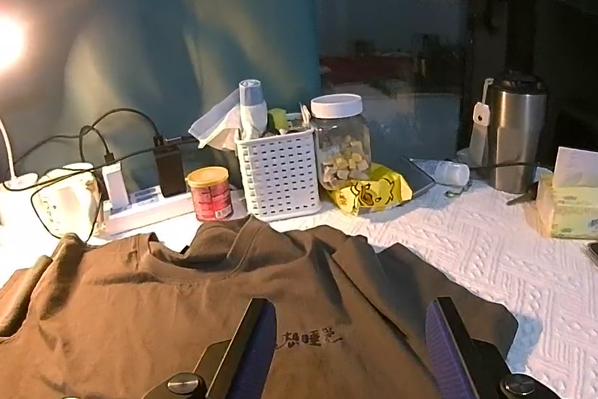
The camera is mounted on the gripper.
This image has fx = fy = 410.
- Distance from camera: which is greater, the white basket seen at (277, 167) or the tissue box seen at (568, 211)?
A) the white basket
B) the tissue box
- A
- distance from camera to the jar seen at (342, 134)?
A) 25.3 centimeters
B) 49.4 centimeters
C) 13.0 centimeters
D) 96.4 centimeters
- B
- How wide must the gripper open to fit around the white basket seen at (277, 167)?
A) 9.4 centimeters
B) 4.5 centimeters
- A
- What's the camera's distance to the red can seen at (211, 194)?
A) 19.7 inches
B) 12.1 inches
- A
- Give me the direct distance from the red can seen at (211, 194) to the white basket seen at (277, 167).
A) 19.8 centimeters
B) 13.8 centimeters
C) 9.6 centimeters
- C
